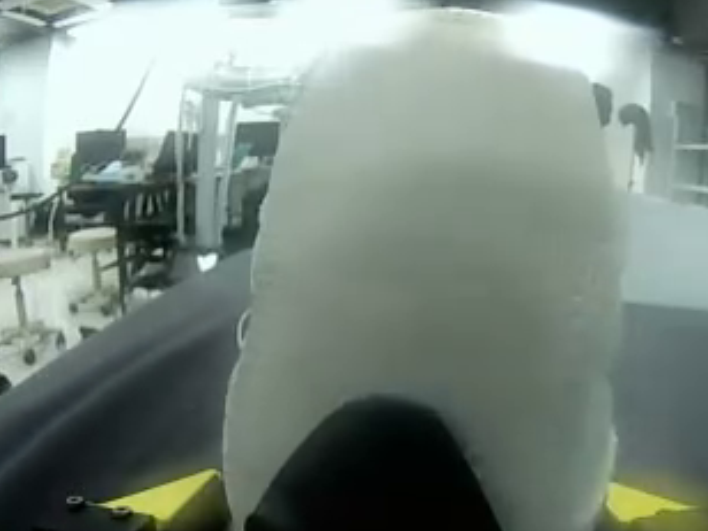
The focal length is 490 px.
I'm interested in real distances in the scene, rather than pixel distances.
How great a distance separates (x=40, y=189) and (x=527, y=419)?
5.897 m

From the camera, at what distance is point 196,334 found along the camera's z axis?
0.881ft

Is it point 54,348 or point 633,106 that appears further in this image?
point 633,106

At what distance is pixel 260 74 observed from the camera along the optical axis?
1812mm

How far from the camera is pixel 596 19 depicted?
4.179 meters

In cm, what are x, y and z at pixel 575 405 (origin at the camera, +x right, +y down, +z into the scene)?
(4.0, 2.5, 7.9)

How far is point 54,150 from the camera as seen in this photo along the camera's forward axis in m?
4.610

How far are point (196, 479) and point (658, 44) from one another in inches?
225.46

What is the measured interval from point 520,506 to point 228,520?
0.225ft

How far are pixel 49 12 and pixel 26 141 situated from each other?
1.476 metres

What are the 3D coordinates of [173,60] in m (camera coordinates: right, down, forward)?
(-1.892, -2.135, 4.488)

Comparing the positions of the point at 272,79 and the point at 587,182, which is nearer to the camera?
the point at 587,182

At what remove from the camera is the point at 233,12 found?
4.476 metres

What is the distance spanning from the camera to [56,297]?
2677 mm

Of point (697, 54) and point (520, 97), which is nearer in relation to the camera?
point (520, 97)

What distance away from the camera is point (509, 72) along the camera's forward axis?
0.282 feet

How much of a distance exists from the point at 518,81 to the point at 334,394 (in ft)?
0.223

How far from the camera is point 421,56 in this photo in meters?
0.089

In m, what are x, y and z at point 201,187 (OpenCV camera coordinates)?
(-0.714, -0.370, 2.175)

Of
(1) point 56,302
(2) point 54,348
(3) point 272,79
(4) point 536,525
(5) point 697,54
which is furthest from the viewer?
(5) point 697,54

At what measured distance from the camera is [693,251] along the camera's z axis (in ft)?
1.209

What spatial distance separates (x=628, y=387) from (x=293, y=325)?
210 millimetres

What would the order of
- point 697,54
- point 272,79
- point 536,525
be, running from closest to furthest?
point 536,525, point 272,79, point 697,54
